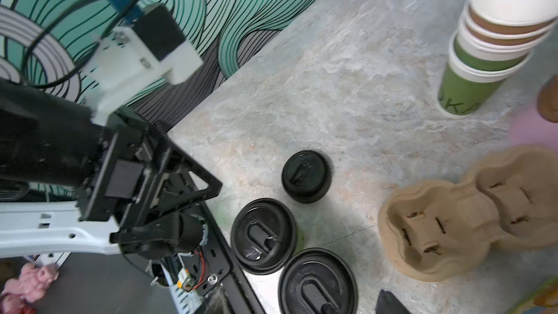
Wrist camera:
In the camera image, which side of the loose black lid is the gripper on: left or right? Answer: Left
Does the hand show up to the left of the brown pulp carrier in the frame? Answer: Yes
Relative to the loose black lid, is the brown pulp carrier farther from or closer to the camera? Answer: Closer
